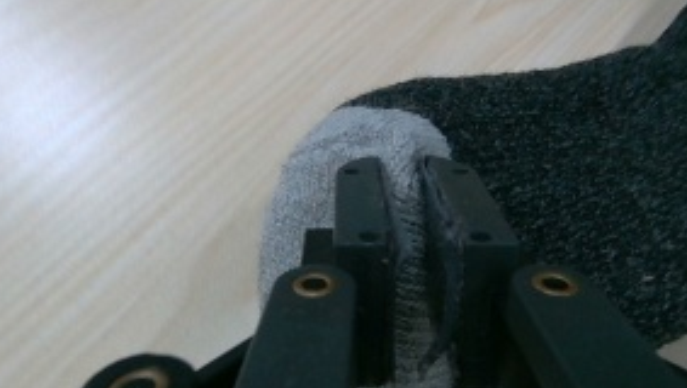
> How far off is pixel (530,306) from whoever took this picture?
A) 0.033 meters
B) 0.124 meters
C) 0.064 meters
C
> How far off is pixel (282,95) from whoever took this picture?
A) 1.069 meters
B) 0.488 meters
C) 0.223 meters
C
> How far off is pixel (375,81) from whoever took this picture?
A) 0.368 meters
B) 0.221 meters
B
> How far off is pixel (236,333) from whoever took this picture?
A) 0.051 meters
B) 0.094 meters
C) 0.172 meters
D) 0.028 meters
C
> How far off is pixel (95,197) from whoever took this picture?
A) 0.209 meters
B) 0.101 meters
A
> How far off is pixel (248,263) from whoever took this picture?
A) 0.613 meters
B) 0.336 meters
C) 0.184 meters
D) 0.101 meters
C
